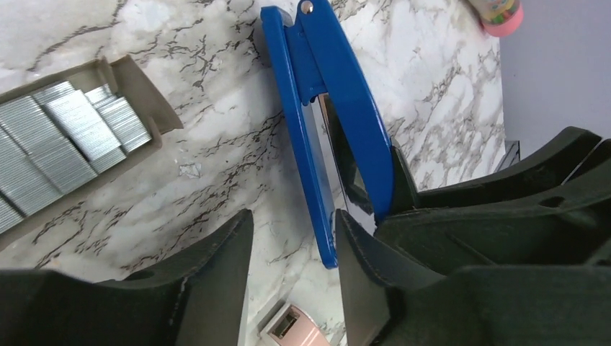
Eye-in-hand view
How far is the spot at pixel (145, 233) located from the spot at pixel (373, 54)? Measure in centimeters. -> 20.7 cm.
So how far away from us is the spot at pixel (352, 235) in this picture? Measure in centimeters. -> 10.6 cm.
Let me know whether the spot at pixel (37, 108) is farther from the camera than 5.6 cm. Return a boolean. -> True
What's the distance to the spot at pixel (246, 64) from the camera position? Measure in centimeters. -> 17.0 cm.
Work out how far the spot at pixel (246, 64) is from the spot at pixel (352, 235). Measure in centimeters. -> 11.5 cm.
